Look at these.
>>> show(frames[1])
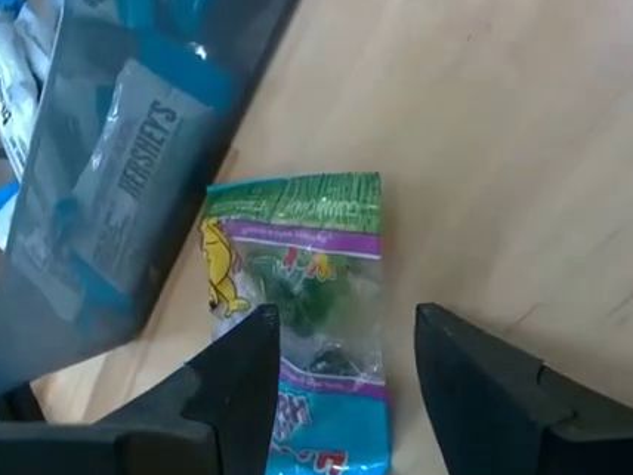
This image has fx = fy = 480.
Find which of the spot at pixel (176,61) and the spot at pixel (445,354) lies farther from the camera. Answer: the spot at pixel (176,61)
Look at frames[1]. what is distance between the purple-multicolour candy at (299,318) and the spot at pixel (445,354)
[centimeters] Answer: 4.1 cm
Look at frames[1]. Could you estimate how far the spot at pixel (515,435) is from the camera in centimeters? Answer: 6.5 cm
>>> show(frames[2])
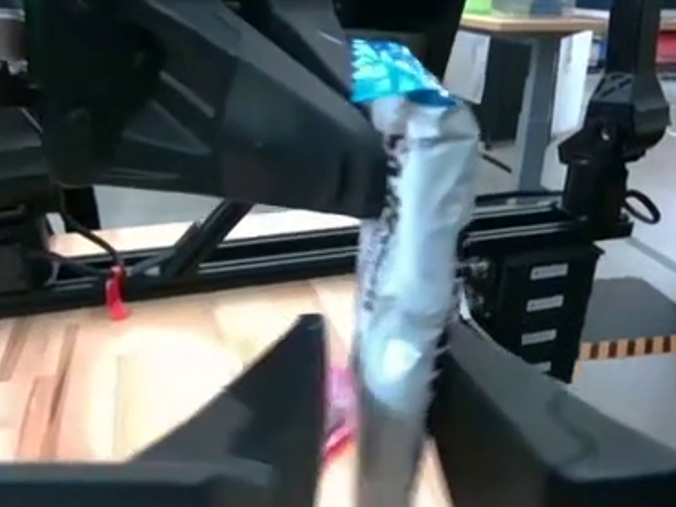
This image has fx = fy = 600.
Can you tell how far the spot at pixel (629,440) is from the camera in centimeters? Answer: 6.4 cm
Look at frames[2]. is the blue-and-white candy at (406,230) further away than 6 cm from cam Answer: yes
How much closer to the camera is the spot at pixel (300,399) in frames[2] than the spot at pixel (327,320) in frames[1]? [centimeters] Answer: 4.2 cm
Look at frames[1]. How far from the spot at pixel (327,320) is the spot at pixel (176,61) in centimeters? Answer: 7.9 cm
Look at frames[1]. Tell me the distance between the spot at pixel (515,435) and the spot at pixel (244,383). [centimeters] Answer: 3.8 cm
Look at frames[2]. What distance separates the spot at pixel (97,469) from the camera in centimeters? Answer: 3.6 cm
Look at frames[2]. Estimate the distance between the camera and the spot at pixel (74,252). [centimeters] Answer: 59.2 cm
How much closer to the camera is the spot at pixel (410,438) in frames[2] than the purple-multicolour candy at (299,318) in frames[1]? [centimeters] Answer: 2.9 cm
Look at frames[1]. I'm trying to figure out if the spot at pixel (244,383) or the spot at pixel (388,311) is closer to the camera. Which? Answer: the spot at pixel (244,383)
